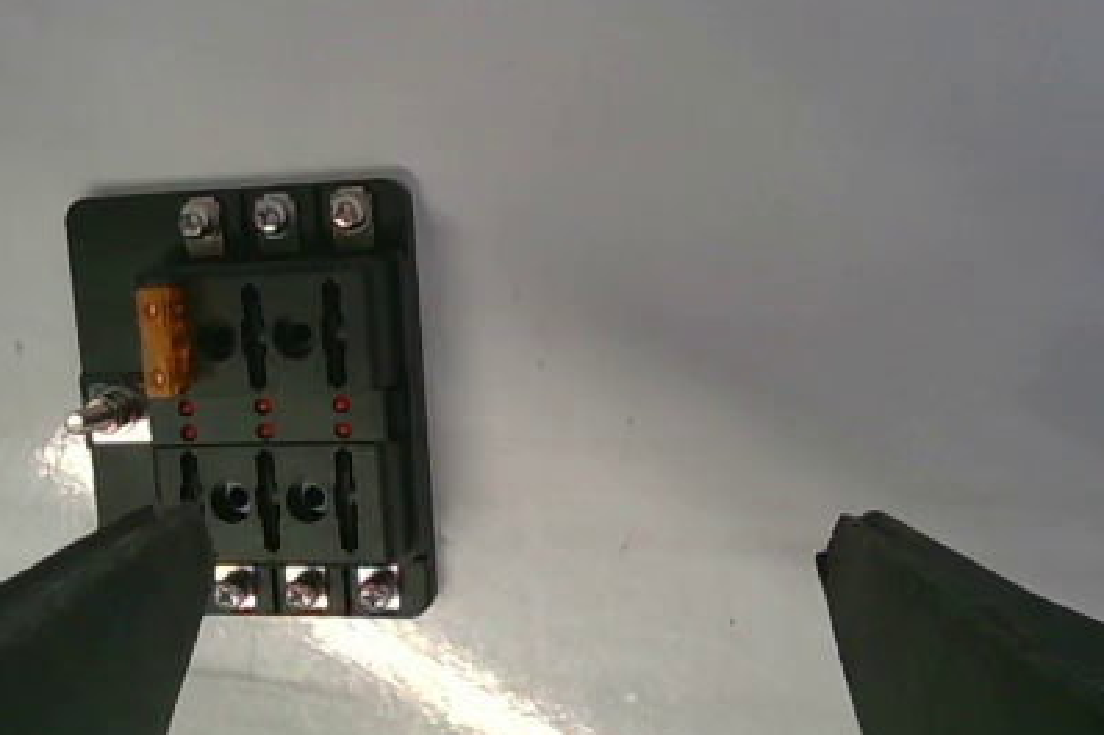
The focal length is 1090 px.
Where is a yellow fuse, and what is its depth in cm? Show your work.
Pixel: (162, 323)
Edges: (159, 288), (171, 398)
Size in pixels = √((171 - 159)² + (398 - 288)²) = 111 px
Real size ≈ 2.0 cm
Distance = focal length · real size / size in pixels = 1090 · 2.0 / 111 = 19.6 cm
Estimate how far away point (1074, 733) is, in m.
0.084
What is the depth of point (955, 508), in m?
0.199
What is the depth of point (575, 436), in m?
0.210
